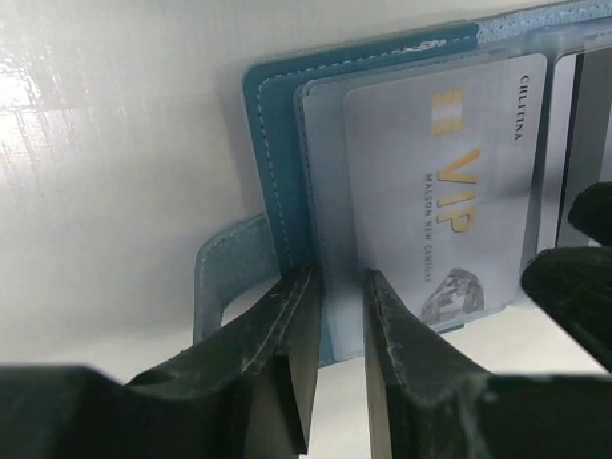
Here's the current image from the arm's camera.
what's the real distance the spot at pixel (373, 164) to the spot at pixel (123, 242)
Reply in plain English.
roughly 6.4 centimetres

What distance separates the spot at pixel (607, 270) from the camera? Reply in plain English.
Depth: 10.2 centimetres.

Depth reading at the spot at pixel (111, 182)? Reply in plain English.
12.3 centimetres from the camera.

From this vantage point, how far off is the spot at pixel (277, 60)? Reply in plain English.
It's about 11.6 centimetres away.

